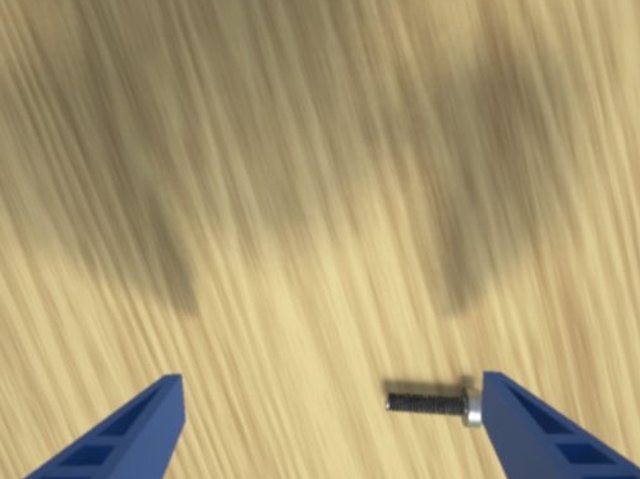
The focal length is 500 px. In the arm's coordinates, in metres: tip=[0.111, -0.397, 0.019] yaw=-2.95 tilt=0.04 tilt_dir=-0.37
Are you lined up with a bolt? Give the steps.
Bolt: pixel (440, 405)
Where the gripper would land: (334, 333)
Error right in the image ≈ 0.031 m
Error up in the image ≈ -0.018 m
Image right, in the arm's axes = (cos(yaw), sin(yaw)) = (cos(-2.95), sin(-2.95)) = (-0.982, -0.190)
Image up, in the arm's axes = (-sin(yaw), cos(yaw)) = (0.190, -0.982)
Move = error right * image right + error up * image up = 0.031 * (-0.982, -0.190) + (-0.018) * (0.190, -0.982) = (-0.034, 0.012) m
Goal = tip + move = (0.111, -0.397) + (-0.034, 0.012) = (0.077, -0.385) m
Length of the move = sqrt((-0.034)^2 + 0.012^2) = 0.036 m
Lined up (within 0.02 m)? 0.036 >= 0.02, so no
